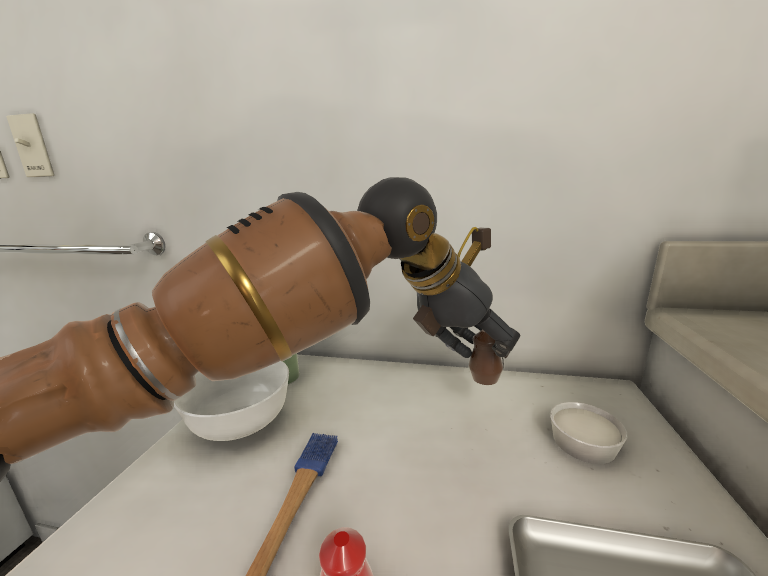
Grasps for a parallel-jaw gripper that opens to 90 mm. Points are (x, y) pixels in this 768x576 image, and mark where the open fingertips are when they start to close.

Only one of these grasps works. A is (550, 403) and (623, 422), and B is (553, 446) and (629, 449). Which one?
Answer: B

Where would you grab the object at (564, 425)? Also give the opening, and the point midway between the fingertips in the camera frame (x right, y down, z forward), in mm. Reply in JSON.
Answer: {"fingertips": [[545, 433], [627, 458]], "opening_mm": 90, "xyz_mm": [254, 199, 430]}

